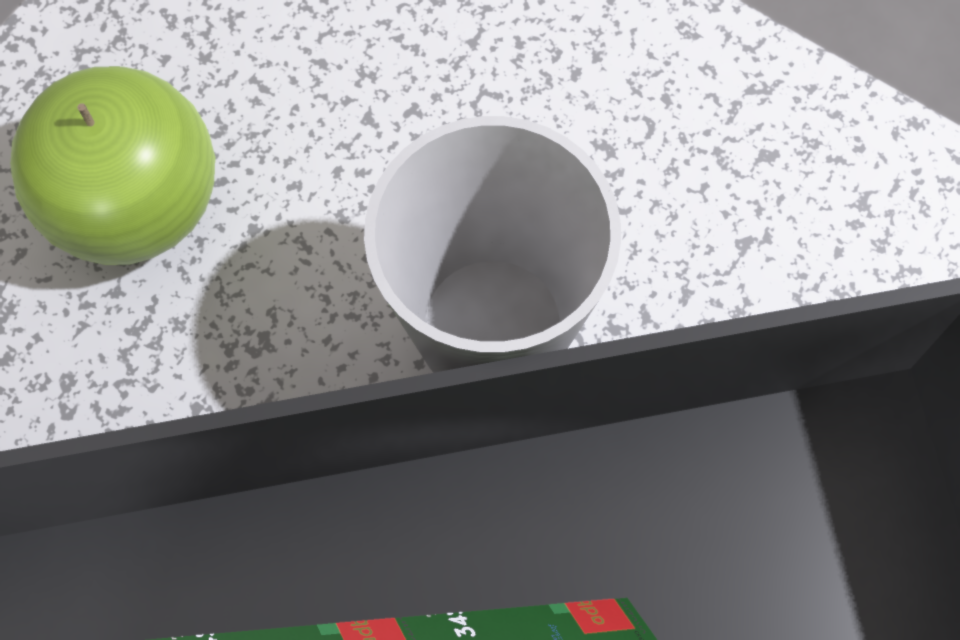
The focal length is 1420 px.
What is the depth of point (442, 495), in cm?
45.2
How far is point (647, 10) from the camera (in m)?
0.516
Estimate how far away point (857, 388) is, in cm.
46.3
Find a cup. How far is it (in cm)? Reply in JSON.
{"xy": [491, 240], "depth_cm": 46.7}
